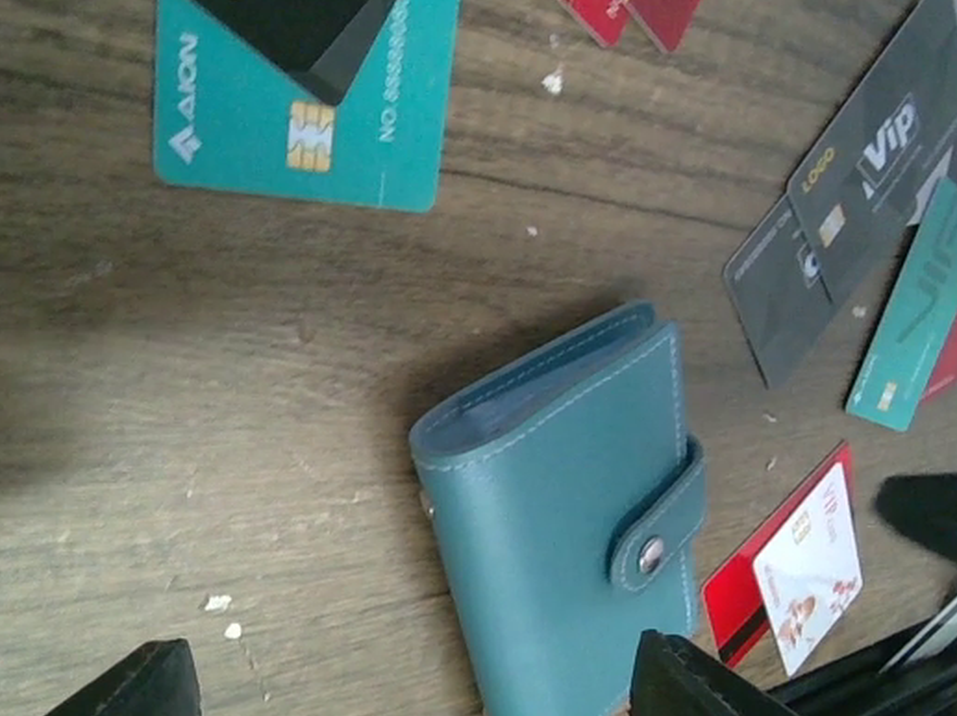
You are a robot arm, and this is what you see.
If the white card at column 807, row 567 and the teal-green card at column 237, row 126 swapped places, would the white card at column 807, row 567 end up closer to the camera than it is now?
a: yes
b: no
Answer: a: yes
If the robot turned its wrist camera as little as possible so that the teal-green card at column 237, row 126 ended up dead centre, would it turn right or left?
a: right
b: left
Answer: b: left
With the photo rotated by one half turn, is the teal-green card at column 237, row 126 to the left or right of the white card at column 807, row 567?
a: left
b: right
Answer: b: right
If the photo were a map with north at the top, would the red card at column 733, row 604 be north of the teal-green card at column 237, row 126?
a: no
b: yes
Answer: a: no
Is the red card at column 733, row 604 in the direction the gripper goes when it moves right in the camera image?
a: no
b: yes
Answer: b: yes
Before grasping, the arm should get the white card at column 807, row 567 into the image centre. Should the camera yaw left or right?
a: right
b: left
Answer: a: right
